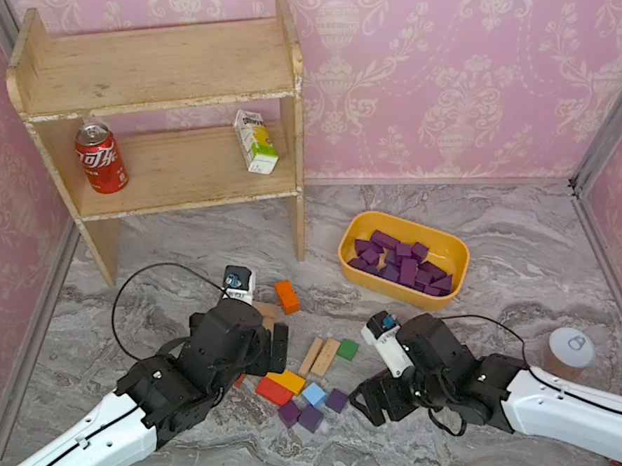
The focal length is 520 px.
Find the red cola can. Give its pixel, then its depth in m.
(97, 151), 0.839 m
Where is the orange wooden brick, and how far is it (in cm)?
(290, 304), 99.9 cm
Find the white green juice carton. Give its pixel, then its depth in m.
(259, 155), 0.906 m
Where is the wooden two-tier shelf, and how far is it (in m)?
(144, 121), 1.133 m
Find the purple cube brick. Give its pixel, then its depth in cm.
(310, 417), 86.2 cm
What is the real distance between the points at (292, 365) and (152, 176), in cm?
42.7
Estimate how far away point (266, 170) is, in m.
0.93
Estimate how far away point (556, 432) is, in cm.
55.5
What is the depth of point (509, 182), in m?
1.25
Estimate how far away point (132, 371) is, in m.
0.57
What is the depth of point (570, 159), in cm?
122.3
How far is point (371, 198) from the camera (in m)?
1.21
